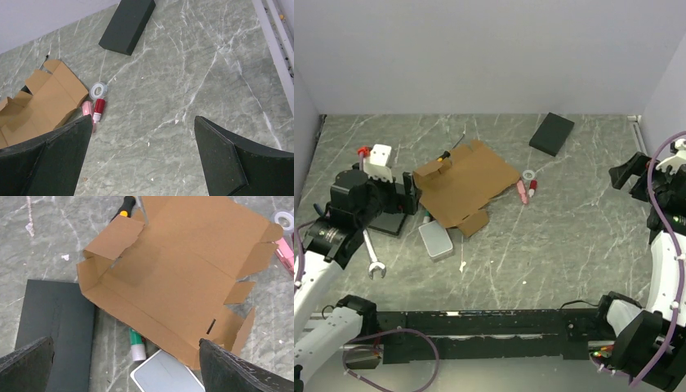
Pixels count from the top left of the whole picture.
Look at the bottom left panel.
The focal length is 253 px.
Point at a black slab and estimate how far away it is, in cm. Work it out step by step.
Pixel: (58, 338)
Edge pixels: (17, 335), (93, 344)
Apparent size = sqrt((93 - 17)^2 + (344 - 335)^2) = 77 px
Actual size ≈ 10.2 cm
Depth = focal length * actual size / apparent size = 253 * 10.2 / 77 = 33.5 cm
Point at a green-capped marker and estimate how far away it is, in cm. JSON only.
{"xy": [136, 342], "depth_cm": 35.2}
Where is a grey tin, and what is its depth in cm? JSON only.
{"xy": [172, 391], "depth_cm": 33.5}
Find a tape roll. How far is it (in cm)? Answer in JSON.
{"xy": [285, 219], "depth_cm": 45.8}
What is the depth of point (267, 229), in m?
0.449
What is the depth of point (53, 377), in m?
0.323
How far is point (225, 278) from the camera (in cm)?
41.4
